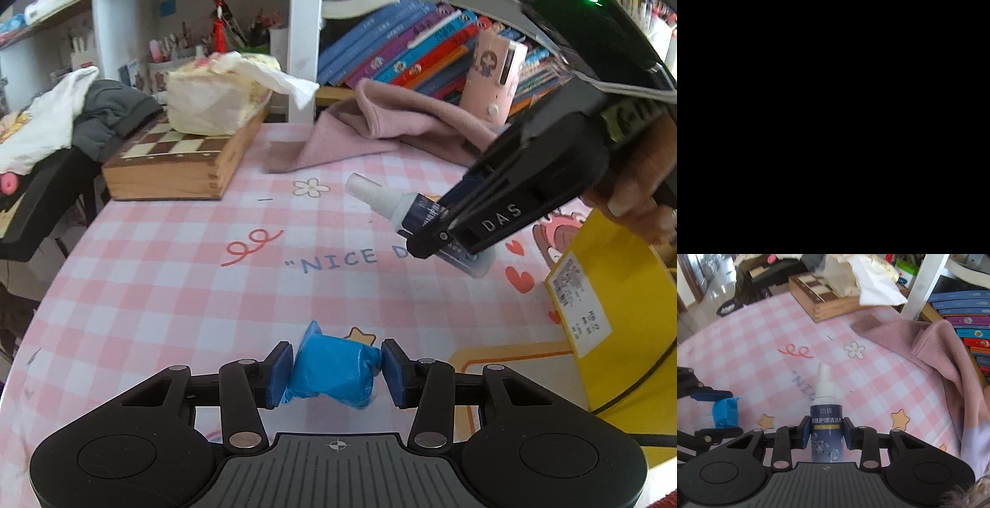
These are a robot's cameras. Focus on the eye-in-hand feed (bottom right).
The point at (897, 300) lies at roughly 211 millimetres from the camera.
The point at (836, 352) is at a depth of 259 millimetres.
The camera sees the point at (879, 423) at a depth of 212 millimetres.
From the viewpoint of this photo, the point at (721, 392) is 153 millimetres away.
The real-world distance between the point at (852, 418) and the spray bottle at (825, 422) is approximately 99 millimetres.
